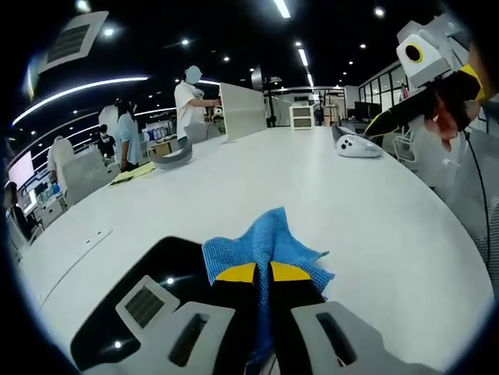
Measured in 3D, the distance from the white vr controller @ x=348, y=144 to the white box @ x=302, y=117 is 848mm.
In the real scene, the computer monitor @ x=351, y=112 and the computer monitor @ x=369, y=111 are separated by 420mm, point to point.
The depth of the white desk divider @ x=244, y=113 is 1058mm.
